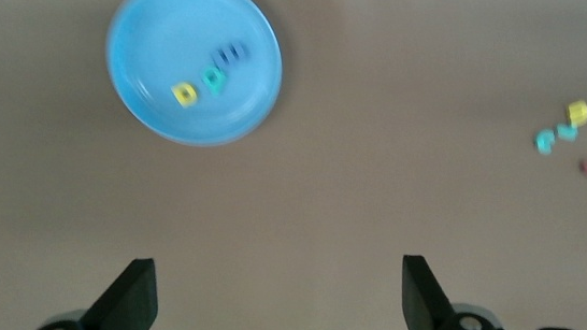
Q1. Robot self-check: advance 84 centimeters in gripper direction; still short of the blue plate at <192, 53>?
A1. No.

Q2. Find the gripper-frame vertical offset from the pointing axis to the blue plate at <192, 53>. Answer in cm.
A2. The up/down offset of the blue plate at <192, 53> from the tool axis, in gripper coordinates, is 10 centimeters up.

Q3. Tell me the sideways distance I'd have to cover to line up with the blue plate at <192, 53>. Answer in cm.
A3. Roughly 13 centimeters to the left for the blue plate at <192, 53>.

